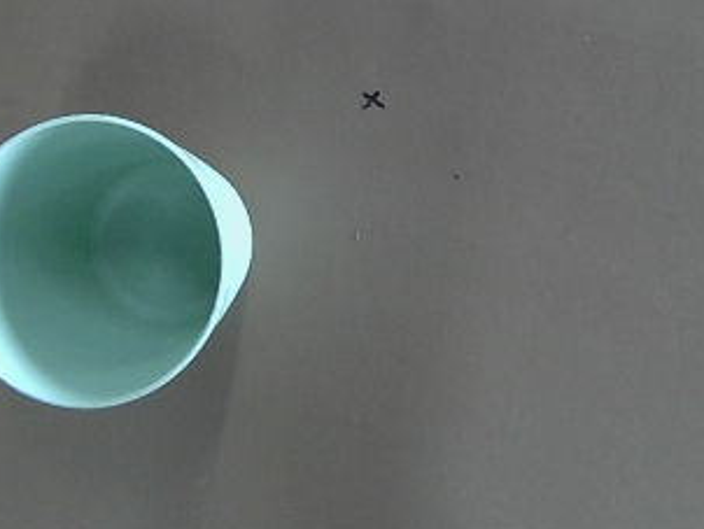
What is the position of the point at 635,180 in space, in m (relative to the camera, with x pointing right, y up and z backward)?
(0.092, 0.027, -0.347)

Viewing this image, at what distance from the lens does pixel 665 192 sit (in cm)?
34.7

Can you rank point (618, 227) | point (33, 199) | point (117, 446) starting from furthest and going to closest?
point (117, 446) > point (618, 227) > point (33, 199)

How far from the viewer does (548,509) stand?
14.17 inches

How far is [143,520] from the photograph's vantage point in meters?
0.375

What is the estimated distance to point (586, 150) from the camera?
1.143ft

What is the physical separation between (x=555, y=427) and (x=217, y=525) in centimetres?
11.8

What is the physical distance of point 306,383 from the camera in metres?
0.365

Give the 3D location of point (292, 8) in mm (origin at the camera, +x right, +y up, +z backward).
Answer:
(-20, 86, -355)

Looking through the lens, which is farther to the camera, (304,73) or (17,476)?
(17,476)

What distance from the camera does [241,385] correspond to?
0.367 metres

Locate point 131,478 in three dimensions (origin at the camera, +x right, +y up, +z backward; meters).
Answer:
(-0.074, -0.072, -0.375)

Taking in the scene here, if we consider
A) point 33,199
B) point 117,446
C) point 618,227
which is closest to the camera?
point 33,199

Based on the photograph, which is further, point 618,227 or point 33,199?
point 618,227

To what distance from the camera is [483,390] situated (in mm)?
359

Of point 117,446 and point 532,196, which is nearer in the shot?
point 532,196

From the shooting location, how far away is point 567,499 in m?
0.359

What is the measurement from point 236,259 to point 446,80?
9.2 centimetres

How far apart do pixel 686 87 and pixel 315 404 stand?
0.525 ft

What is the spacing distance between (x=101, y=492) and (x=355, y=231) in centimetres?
12.4

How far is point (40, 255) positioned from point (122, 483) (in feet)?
0.289

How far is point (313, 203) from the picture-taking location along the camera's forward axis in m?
0.359
